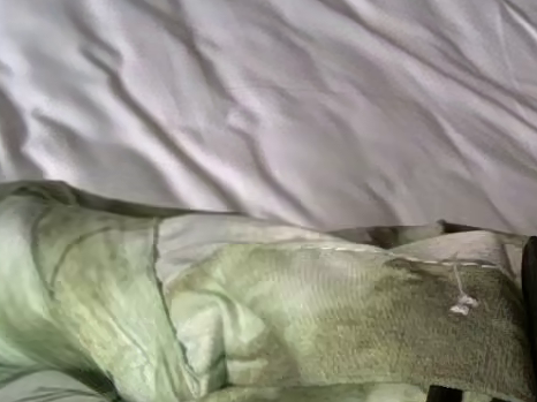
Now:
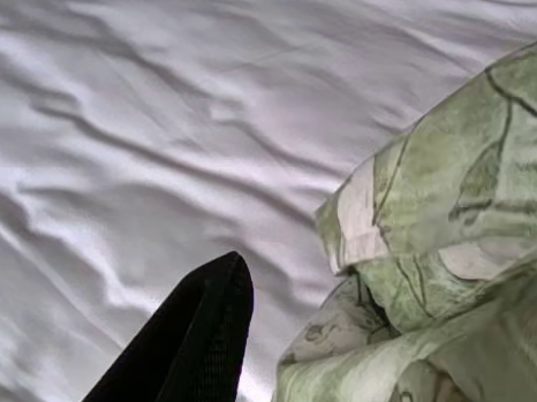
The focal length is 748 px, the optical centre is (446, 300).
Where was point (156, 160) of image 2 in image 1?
[160, 137]
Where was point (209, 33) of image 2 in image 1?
[263, 49]
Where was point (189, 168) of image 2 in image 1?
[185, 156]
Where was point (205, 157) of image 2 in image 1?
[203, 152]
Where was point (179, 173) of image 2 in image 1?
[173, 157]
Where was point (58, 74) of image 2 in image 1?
[117, 30]
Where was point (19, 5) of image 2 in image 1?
out of view
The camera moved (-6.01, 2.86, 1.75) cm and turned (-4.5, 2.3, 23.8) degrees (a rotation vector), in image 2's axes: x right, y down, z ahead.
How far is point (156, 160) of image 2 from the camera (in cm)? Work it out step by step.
Same point in image 1: (160, 137)
Lens distortion: small
With the camera's turn undone = (160, 137) rotated by (4.5, -2.3, -23.8) degrees = (66, 214)
Disparity in x = 66 - 156 = -90 px
Pixels from centre = 66 - 446 = -380 px
Depth = (focal length * move right - pixels from centre * move ahead) / disparity = (748 * (-6.01) - (-380) * 1.75) / (-90) = (-4495.48 - (-665)) / (-90) = -3830.48 / (-90) = 42.6 cm
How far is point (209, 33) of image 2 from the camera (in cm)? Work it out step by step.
Same point in image 1: (263, 49)
Lens distortion: small
With the camera's turn undone = (263, 49) rotated by (4.5, -2.3, -23.8) degrees = (125, 86)
Disparity in x = 125 - 209 = -84 px
Pixels from centre = 125 - 446 = -321 px
Depth = (focal length * move right - pixels from centre * move ahead) / disparity = (748 * (-6.01) - (-321) * 1.75) / (-84) = (-4495.48 - (-561.75)) / (-84) = -3933.73 / (-84) = 46.8 cm
